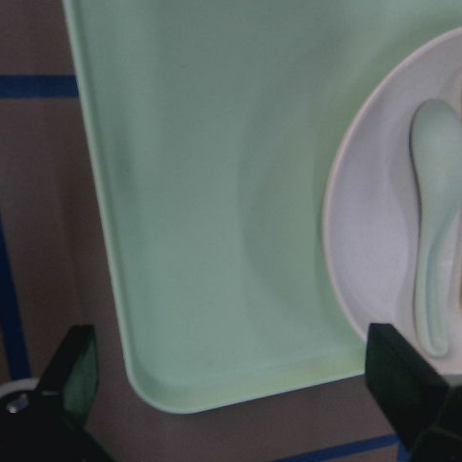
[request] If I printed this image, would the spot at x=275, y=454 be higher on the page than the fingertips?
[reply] no
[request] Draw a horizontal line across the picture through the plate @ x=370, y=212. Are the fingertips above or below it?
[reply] below
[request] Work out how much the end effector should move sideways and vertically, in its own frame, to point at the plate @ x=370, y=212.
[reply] right by 8.1 cm, up by 2.9 cm
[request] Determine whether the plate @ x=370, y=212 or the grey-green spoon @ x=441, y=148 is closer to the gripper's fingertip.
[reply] plate
